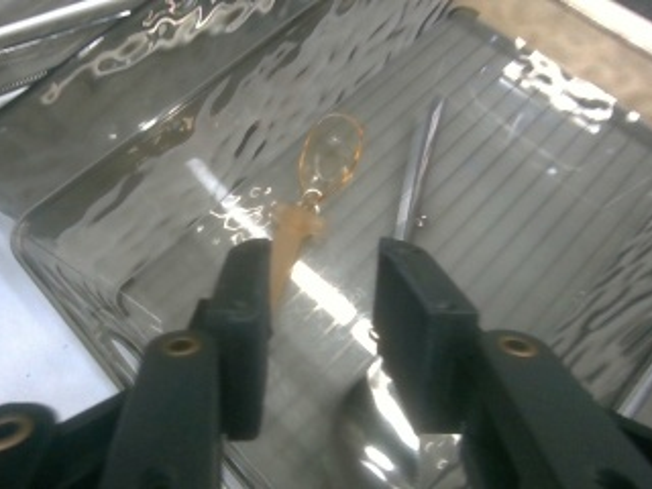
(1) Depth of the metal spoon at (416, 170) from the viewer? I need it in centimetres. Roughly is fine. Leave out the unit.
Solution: 23
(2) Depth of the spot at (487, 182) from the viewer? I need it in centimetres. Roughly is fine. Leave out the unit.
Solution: 23
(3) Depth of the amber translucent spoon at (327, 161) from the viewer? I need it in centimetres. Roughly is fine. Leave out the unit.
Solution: 22
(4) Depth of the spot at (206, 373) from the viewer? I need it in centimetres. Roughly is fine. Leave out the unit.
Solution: 6
